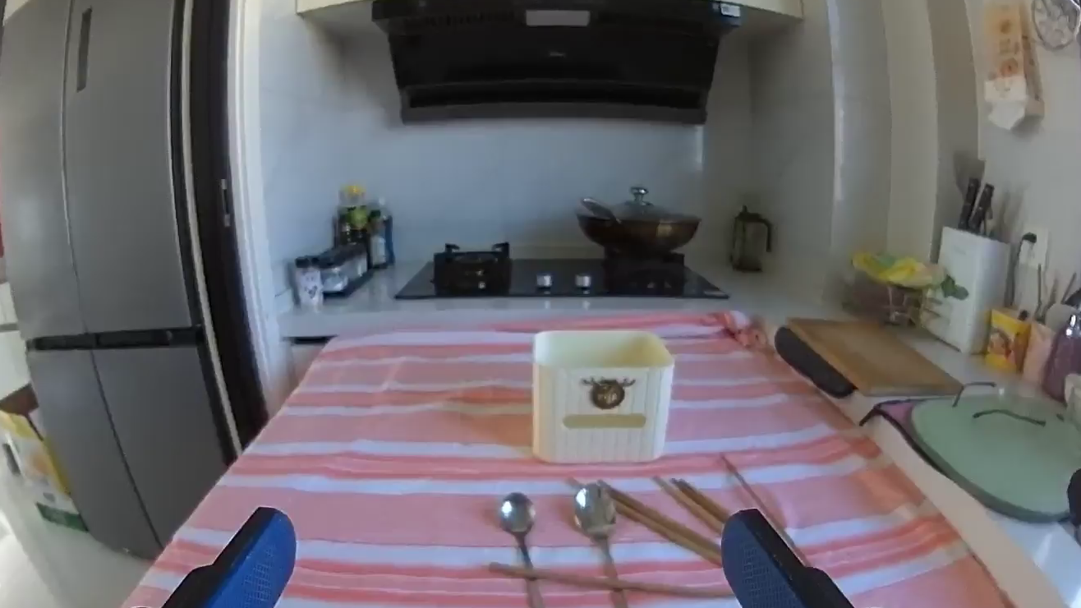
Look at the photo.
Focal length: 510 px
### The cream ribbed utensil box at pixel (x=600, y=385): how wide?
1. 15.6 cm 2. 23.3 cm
1

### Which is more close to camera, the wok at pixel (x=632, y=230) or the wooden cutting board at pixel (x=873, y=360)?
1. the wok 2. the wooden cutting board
2

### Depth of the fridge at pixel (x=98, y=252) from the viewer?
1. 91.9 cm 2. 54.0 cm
1

